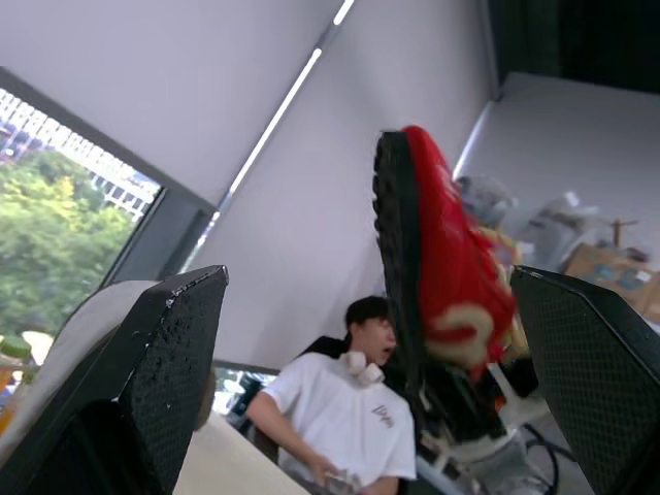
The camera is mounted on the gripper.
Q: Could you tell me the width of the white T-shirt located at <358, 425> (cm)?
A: 24.3 centimetres
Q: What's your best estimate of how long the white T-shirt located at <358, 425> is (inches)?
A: 17.5 inches
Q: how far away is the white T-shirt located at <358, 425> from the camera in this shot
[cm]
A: 111.4 centimetres
